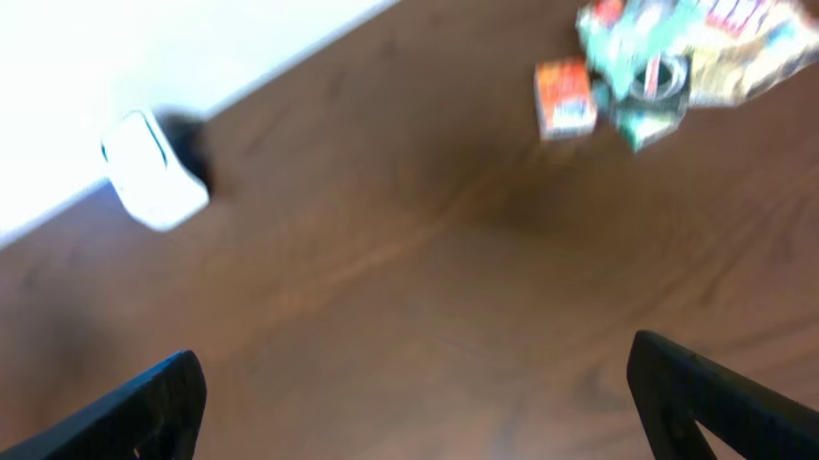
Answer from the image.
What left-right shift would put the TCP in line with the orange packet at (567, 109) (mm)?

Something like 161 mm right.

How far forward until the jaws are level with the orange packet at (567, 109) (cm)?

Looks like 36.0 cm.

